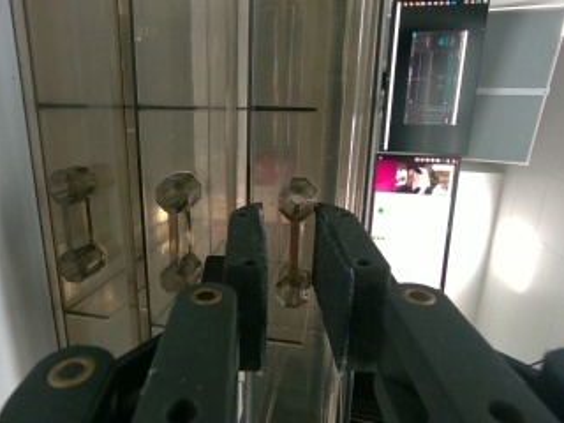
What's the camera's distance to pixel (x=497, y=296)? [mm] 3231 millimeters, roughly.
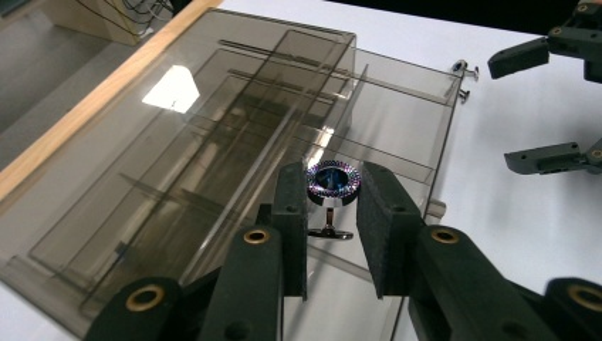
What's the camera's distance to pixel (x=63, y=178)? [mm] 198 millimeters, roughly.
